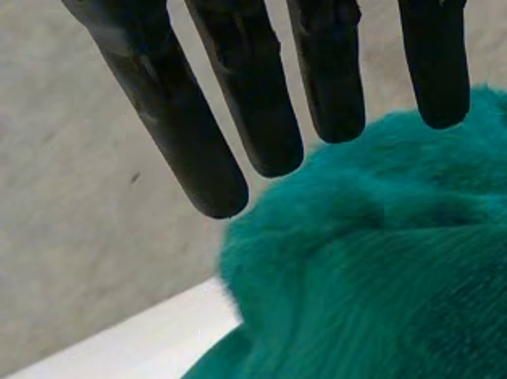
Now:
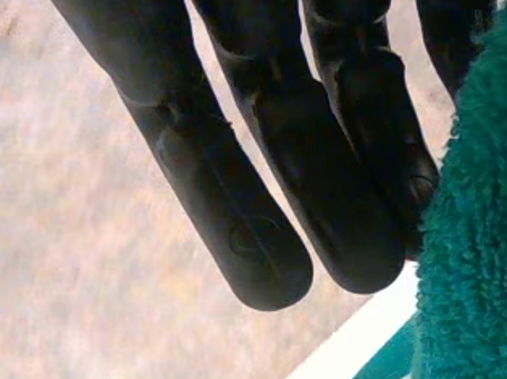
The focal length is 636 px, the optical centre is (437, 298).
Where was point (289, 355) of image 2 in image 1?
[99, 310]
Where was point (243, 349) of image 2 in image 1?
[36, 284]
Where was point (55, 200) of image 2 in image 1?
out of view
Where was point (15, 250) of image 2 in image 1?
out of view
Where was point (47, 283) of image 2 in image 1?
out of view
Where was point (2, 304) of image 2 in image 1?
out of view
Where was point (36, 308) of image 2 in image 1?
out of view
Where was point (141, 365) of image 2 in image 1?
out of view
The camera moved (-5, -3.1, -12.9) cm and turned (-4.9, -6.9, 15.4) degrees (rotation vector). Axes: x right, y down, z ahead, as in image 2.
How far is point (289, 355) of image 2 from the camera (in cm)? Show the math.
Match in image 1: (99, 310)
Lens distortion: small
Corrected for the turn = (99, 310) rotated by (4.9, 6.9, -15.4) degrees = (199, 331)
Disparity in x = 199 − 289 = -90 px
Pixels from centre = 199 − 437 = -238 px
Depth = (focal length × move right − pixels from centre × move ahead) / disparity = (636 × (-5) − (-238) × (-12.9)) / (-90) = (-3180 − 3070.2) / (-90) = -6250.2 / (-90) = 69.4 cm
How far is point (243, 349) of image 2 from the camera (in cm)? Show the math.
Match in image 1: (36, 284)
Lens distortion: small
Corrected for the turn = (36, 284) rotated by (4.9, 6.9, -15.4) degrees = (138, 323)
Disparity in x = 138 − 243 = -105 px
Pixels from centre = 138 − 437 = -299 px
Depth = (focal length × move right − pixels from centre × move ahead) / disparity = (636 × (-5) − (-299) × (-12.9)) / (-105) = (-3180 − 3857.1) / (-105) = -7037.1 / (-105) = 67.0 cm
